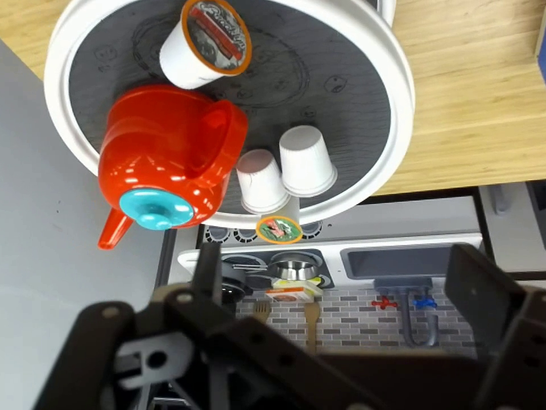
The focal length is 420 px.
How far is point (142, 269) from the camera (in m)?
1.296
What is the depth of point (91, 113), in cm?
35.3
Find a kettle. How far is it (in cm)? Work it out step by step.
Pixel: (162, 154)
Opposite edges: (99, 159), (226, 186)
Size in pixels = √((226 - 99)² + (186 - 159)²) = 130 px
Real size ≈ 9.6 cm
Distance = focal length · real size / size in pixels = 420 · 9.6 / 130 = 31.0 cm
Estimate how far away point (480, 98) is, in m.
0.530
